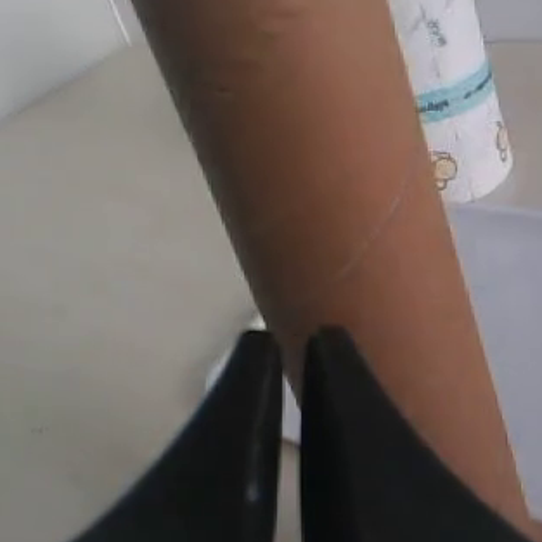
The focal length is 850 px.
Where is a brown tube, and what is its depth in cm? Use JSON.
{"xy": [272, 40], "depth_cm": 15.7}
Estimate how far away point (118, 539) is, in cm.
6.8
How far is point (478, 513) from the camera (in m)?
0.074
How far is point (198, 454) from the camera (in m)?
0.083
